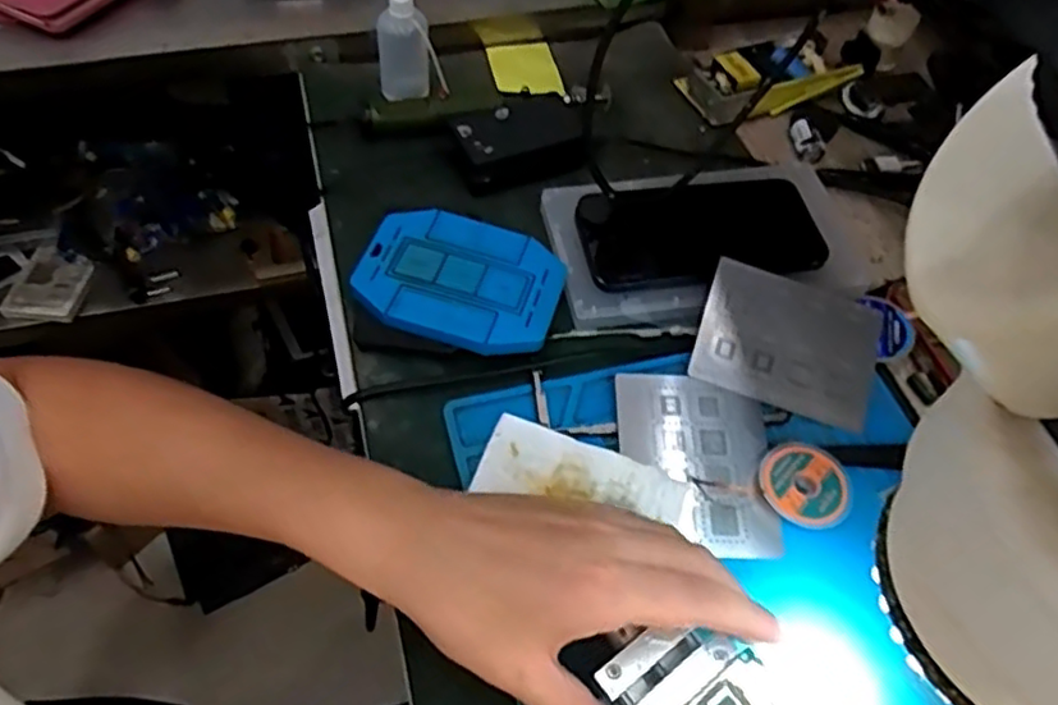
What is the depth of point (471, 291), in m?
0.44
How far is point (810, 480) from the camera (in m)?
0.38
